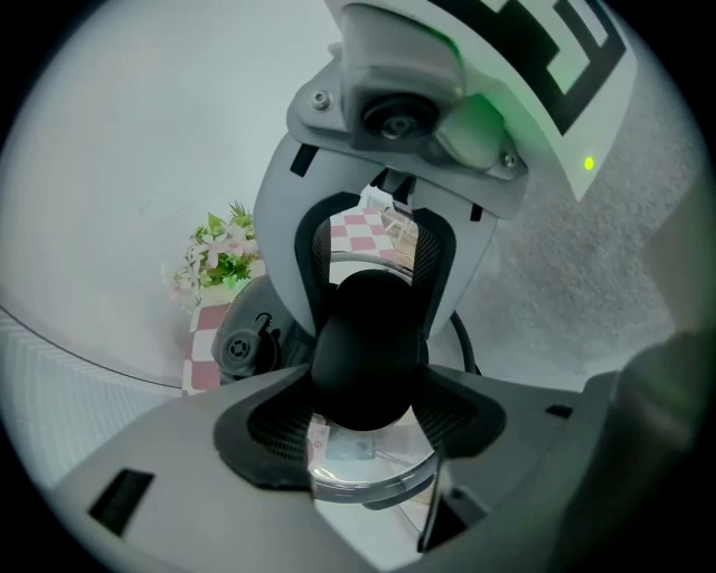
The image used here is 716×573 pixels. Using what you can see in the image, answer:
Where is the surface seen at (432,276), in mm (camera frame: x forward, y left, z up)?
(102, -46, 4)

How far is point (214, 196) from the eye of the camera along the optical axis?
453mm

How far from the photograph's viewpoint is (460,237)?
3.24 inches

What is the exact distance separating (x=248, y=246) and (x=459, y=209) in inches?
13.96

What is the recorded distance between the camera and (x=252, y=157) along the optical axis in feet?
1.58

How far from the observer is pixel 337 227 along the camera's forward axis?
0.58 meters

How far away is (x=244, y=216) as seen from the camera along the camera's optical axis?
44.2 cm

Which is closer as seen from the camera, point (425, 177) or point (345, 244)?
point (425, 177)

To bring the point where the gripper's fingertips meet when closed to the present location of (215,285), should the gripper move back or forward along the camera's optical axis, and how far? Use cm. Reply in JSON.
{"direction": "forward", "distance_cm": 15.9}

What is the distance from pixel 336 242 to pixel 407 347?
49.3 cm

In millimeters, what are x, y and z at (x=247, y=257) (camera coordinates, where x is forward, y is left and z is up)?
(302, 227, 50)

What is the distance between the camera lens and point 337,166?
0.207 ft

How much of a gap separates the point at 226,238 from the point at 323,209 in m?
0.32

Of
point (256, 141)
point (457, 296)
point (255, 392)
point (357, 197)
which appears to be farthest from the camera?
point (256, 141)

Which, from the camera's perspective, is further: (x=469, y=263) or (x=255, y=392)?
(x=469, y=263)

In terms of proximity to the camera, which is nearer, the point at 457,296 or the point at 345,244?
the point at 457,296

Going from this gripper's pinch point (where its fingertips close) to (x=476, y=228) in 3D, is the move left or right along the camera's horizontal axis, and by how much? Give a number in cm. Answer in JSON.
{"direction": "right", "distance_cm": 5.5}

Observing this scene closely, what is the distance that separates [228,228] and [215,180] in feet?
1.19

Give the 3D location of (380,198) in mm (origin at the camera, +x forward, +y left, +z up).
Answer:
(1572, -205, 840)

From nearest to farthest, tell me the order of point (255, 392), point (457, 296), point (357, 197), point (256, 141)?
1. point (255, 392)
2. point (357, 197)
3. point (457, 296)
4. point (256, 141)

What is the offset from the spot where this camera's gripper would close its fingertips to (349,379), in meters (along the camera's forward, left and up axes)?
(-0.034, 0.013, 0.006)

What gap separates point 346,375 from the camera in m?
0.08

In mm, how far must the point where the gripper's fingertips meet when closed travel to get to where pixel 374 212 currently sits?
674

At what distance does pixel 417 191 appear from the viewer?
0.07 metres

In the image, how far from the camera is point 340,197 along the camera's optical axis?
7.2 cm

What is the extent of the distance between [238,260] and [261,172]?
0.51 m
